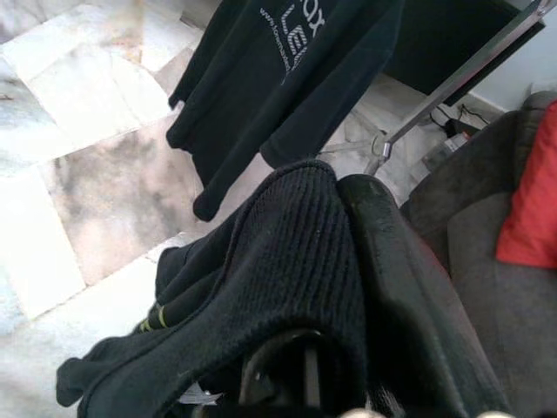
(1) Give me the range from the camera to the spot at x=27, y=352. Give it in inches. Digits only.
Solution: 24.9
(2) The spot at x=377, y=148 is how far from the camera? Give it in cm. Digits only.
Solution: 79.7
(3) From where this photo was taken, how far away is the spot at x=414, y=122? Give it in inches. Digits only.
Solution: 29.4
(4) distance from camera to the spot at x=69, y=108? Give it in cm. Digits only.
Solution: 88.0
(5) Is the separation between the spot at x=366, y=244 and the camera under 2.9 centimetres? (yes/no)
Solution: no
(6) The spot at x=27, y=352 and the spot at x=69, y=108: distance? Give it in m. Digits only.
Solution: 0.568
